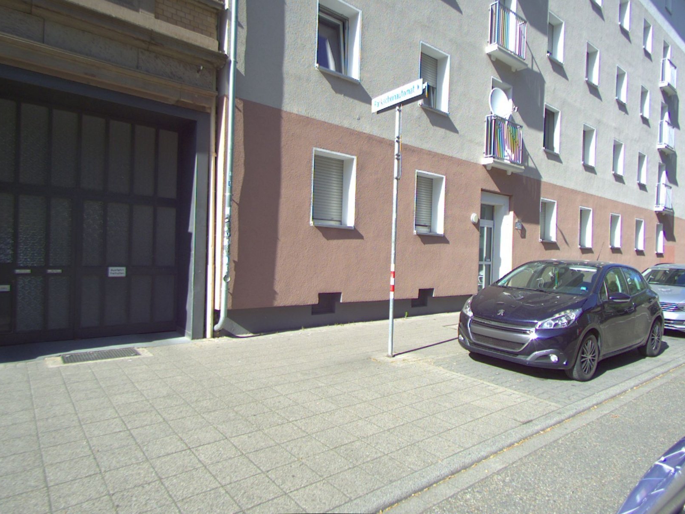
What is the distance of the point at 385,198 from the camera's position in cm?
902

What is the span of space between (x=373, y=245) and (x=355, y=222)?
0.67m

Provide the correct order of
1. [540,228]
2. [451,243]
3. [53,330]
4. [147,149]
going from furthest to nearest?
[540,228]
[451,243]
[147,149]
[53,330]

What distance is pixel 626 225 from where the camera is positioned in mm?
17700

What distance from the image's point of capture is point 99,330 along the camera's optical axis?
641 centimetres

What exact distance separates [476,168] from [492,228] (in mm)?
2247

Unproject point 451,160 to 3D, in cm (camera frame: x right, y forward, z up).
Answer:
(266, 1044, 226)

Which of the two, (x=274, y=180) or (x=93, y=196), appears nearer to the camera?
(x=93, y=196)

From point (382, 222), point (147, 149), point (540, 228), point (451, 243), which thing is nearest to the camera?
point (147, 149)

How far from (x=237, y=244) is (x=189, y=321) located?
1.41m

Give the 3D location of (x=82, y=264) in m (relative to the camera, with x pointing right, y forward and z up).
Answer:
(-3.91, 6.26, -0.11)

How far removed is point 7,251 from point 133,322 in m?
1.96

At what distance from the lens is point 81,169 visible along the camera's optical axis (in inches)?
244

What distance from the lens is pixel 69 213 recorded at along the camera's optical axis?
6147 mm

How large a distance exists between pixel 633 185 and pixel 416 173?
13589 mm

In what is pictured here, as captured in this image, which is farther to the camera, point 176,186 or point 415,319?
point 415,319

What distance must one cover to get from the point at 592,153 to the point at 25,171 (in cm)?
1715

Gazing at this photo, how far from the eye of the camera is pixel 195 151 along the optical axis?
6.71 meters

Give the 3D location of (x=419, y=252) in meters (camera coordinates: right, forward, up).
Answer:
(1.76, 9.77, 0.10)

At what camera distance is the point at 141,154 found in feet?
22.1

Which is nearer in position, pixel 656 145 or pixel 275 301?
pixel 275 301

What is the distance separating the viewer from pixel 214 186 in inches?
267

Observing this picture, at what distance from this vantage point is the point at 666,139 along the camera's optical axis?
20335 millimetres
